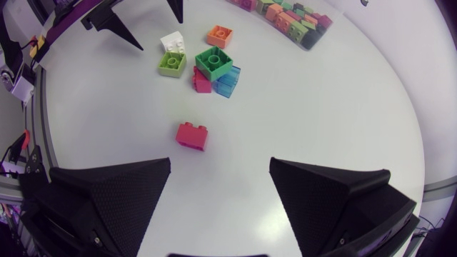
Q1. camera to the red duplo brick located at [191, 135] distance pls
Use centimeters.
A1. About 17.0 cm

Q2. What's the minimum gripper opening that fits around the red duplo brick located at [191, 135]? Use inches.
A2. About 0.9 in

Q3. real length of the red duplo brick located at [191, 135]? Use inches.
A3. About 1.3 in

